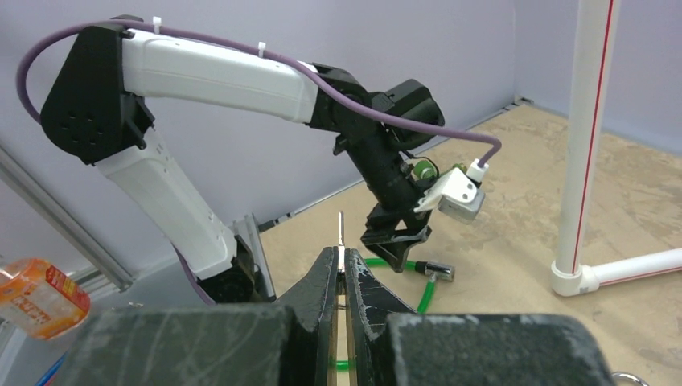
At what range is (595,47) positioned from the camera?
0.26 metres

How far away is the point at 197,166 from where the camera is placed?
714mm

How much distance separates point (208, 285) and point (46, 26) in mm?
466

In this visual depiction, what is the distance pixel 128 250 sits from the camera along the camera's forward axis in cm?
73.4

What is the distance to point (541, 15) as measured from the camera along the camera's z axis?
73.6cm

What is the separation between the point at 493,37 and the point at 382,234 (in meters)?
0.63

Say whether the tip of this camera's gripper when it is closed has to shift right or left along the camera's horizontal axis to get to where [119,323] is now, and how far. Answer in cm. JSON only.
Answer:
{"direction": "left", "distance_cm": 1.9}

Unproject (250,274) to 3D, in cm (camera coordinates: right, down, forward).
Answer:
(-13.6, 10.8, 48.9)

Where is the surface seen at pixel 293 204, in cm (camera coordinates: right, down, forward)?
(-13.0, 1.6, 83.8)

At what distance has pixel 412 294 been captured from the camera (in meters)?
0.52

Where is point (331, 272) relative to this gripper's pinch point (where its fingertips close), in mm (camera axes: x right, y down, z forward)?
(-3, -3, -38)

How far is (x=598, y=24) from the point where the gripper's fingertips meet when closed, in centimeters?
25.7

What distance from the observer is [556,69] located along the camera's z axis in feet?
2.50

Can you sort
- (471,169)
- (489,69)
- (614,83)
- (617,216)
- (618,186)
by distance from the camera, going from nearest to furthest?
(471,169) → (617,216) → (618,186) → (614,83) → (489,69)

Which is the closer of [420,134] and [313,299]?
[313,299]

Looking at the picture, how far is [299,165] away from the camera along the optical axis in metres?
0.79

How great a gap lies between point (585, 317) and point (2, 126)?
0.90 m

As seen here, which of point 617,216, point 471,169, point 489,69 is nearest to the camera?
point 471,169

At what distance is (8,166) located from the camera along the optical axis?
564 mm

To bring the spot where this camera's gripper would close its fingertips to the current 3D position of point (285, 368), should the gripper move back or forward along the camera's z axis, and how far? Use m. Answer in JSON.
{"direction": "back", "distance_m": 0.114}

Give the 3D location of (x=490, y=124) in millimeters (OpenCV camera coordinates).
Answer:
(337, -173, 817)

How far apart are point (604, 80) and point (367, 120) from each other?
0.695 ft

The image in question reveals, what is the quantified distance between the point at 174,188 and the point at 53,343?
0.54m

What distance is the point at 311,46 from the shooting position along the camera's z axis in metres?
0.69

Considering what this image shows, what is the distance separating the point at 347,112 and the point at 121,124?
0.715ft

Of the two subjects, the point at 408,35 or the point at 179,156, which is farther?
the point at 408,35

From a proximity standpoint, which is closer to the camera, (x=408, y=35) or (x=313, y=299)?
(x=313, y=299)
